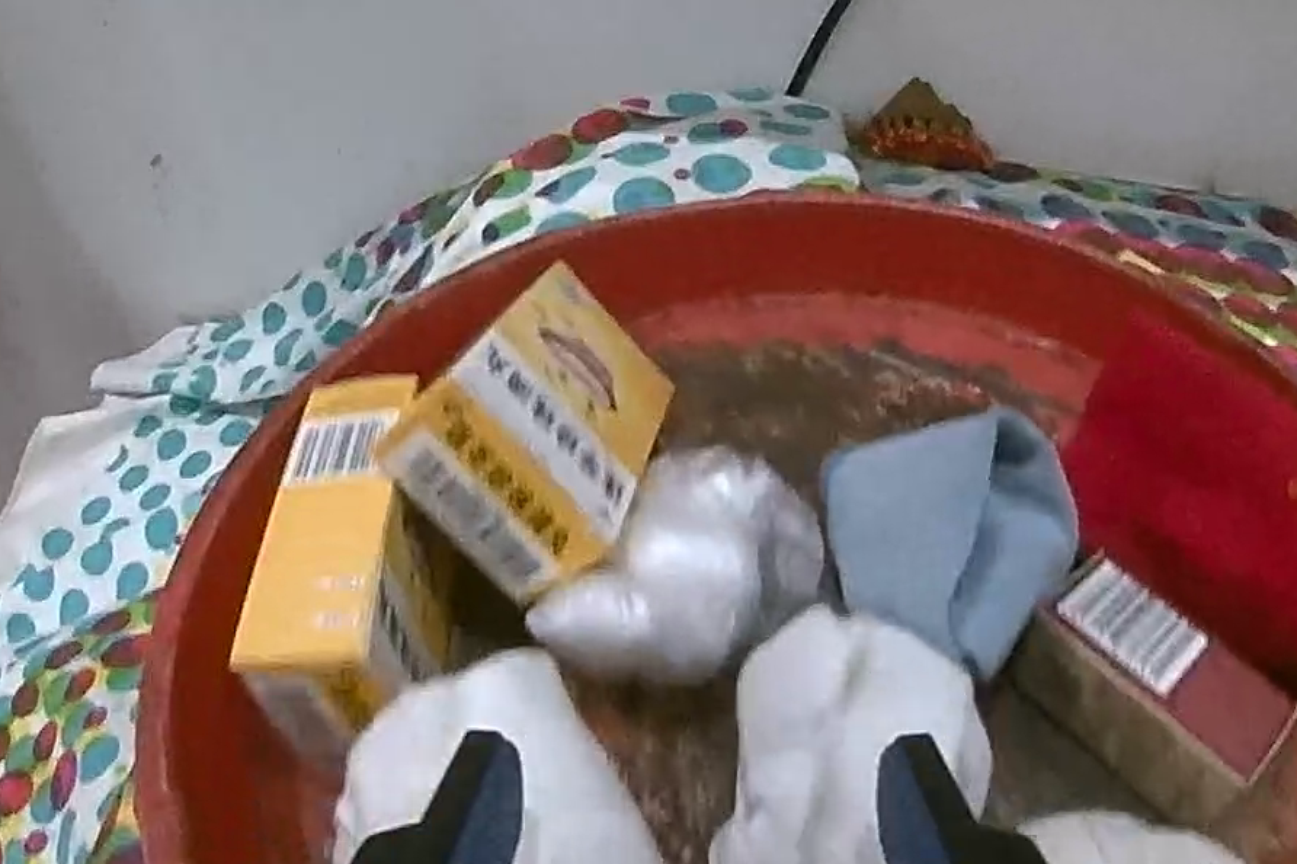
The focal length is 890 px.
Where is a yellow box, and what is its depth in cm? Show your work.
Pixel: (529, 444)
Edge pixels: (462, 356), (622, 521)
Span in pixels = √((622 − 462)² + (521 − 356)²) = 230 px
True span ≈ 5.0 cm
Distance = focal length × true span ÷ span in pixels = 890 × 5.0 ÷ 230 = 19.3 cm
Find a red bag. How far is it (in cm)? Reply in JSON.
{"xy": [1248, 509], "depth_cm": 18.8}
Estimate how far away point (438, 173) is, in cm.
49.1
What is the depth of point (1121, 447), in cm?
21.1
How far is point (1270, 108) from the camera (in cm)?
34.6
